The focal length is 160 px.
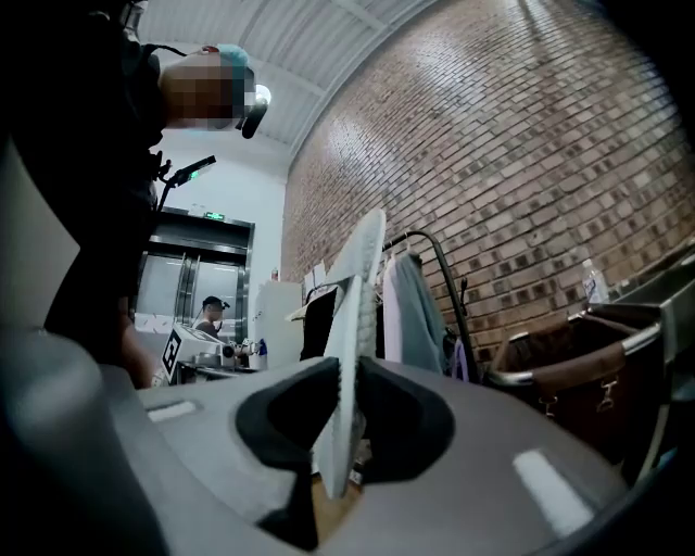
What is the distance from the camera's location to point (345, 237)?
4.386 feet

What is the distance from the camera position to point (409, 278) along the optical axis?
1.338ft

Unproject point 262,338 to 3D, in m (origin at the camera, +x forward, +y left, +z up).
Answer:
(1.567, 0.937, -0.650)

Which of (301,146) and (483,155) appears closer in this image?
(483,155)

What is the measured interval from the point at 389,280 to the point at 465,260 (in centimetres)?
45.2

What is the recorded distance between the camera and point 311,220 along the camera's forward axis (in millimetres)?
1950

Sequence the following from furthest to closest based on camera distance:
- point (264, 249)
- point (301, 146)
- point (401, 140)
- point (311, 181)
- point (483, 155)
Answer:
point (301, 146), point (264, 249), point (311, 181), point (401, 140), point (483, 155)

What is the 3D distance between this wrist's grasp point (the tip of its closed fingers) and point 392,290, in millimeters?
325

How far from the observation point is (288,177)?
3.51 meters

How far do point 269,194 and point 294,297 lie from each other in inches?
102.55

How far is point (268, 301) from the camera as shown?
5.259ft

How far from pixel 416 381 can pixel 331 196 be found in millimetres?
1817

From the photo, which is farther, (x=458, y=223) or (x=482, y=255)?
(x=458, y=223)

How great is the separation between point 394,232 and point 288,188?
333.3 cm

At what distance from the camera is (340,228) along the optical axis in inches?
55.70

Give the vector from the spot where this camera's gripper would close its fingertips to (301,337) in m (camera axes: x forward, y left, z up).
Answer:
(1.556, 0.517, -0.590)

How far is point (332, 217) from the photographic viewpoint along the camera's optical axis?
154.0cm

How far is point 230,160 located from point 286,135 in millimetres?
1588

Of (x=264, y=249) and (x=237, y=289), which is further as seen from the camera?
(x=264, y=249)

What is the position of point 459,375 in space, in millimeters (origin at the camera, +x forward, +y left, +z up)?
(381, -318, -284)

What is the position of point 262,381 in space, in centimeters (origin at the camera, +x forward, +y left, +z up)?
(6.6, 4.3, -5.1)

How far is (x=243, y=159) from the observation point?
2.91 m

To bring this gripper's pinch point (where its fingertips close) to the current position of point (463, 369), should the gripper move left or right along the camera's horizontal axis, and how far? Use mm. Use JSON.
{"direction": "right", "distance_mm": 329}

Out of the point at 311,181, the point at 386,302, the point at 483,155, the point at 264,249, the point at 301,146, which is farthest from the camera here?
the point at 301,146

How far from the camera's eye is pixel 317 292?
1168 mm

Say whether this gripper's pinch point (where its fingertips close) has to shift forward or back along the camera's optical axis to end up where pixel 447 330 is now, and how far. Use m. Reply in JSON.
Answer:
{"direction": "forward", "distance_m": 0.354}

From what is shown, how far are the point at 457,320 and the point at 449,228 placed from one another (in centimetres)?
46.5
